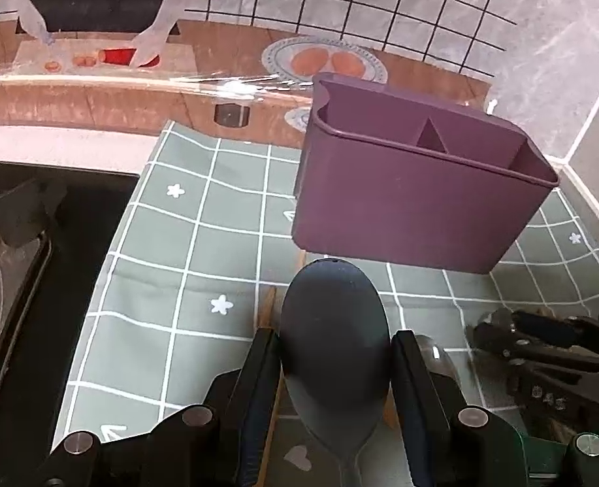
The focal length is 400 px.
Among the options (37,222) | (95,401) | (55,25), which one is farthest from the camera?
(55,25)

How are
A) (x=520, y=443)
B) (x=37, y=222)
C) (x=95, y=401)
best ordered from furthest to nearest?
(x=37, y=222), (x=95, y=401), (x=520, y=443)

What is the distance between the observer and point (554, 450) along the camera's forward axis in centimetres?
6.3

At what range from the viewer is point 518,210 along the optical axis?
264 millimetres

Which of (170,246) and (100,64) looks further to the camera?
(100,64)

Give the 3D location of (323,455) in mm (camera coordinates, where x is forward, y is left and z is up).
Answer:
(194, -11, -114)

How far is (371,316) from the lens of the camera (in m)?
0.116

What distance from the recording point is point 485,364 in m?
0.251

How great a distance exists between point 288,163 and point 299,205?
106 millimetres

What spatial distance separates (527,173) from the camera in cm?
28.3

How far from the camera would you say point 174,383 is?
207 mm

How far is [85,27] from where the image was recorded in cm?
29.9

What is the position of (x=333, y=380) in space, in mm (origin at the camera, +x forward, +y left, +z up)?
(110, -9, -39)

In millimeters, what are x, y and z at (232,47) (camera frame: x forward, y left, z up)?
(327, 62, 174)

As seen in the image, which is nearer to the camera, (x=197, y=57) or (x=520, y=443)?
(x=520, y=443)

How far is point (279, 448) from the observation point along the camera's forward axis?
0.193 meters

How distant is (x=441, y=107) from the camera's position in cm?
29.0

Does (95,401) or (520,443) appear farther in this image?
(95,401)

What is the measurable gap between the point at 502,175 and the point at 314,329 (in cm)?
19.4

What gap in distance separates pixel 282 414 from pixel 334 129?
16.4 cm

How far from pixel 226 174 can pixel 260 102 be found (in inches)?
3.02

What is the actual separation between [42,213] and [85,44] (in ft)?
0.616

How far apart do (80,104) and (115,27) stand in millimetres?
85
